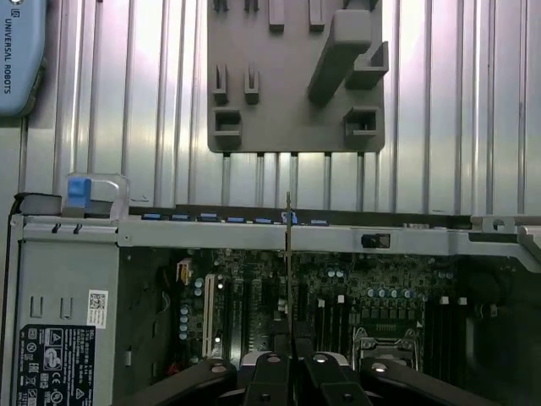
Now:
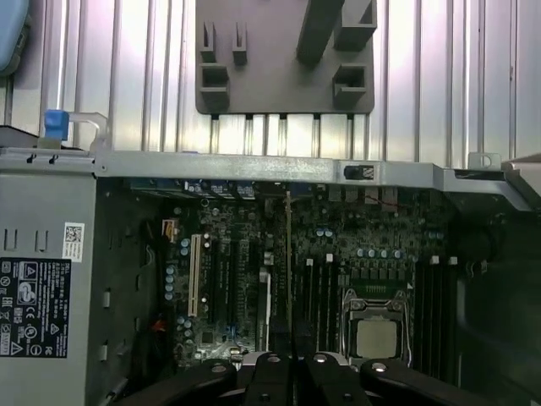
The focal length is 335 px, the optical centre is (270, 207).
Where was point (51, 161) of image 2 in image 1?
[75, 232]
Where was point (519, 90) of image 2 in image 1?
[528, 127]
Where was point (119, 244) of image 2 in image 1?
[138, 299]
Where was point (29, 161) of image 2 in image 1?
[54, 231]
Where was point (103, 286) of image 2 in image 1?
[125, 345]
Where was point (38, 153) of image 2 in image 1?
[62, 222]
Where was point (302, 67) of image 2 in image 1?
[313, 106]
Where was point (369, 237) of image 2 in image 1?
[380, 276]
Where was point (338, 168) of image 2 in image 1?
[355, 236]
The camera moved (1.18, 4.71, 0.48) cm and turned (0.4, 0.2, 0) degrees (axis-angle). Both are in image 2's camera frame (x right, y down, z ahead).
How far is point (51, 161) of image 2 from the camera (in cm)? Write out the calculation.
Match in image 1: (75, 232)
Lens distortion: small
Corrected for the turn = (75, 232) rotated by (-0.4, -0.2, 0) degrees = (73, 234)
Shift in y = 234 − 161 = 73 px
Pixels from centre = 234 − 207 = 27 px
Depth = (focal length × move down − pixels from centre × move ahead) / shift = (335 × 4.71 − 27 × 0.48) / 73 = (1577.85 − 12.96) / 73 = 1564.89 / 73 = 21.4 cm
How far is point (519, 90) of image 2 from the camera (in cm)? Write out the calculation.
Match in image 1: (528, 127)
Lens distortion: small
Corrected for the turn = (528, 127) rotated by (-0.4, -0.2, 0) degrees = (526, 130)
Shift in y = 130 − 90 = 40 px
Pixels from centre = 130 − 207 = -77 px
Depth = (focal length × move down − pixels from centre × move ahead) / shift = (335 × 4.71 − (-77) × 0.48) / 40 = (1577.85 − (-36.96)) / 40 = 1614.81 / 40 = 40.4 cm
